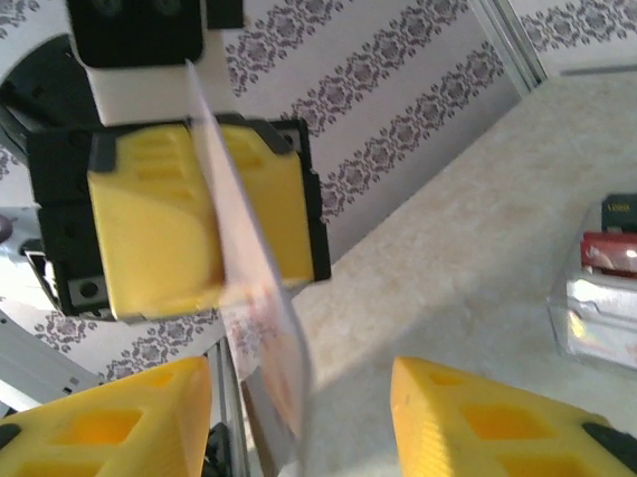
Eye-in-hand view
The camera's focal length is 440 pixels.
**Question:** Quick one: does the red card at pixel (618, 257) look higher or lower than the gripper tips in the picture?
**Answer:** higher

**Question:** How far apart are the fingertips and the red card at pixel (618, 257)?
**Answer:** roughly 0.33 m

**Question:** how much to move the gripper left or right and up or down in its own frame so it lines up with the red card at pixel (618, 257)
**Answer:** 0.24 m to the right and 0.10 m down

